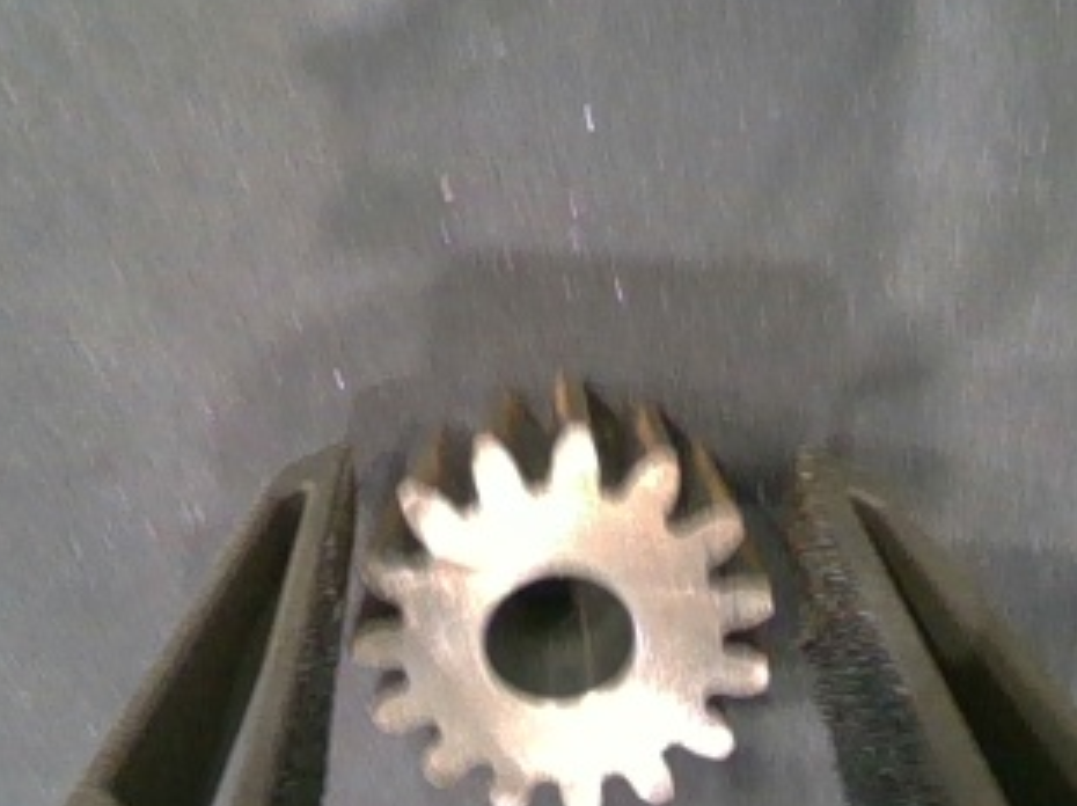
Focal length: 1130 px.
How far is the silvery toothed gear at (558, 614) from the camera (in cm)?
11.1
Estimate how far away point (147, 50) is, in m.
0.118
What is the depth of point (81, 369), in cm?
13.0
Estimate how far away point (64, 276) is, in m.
0.126
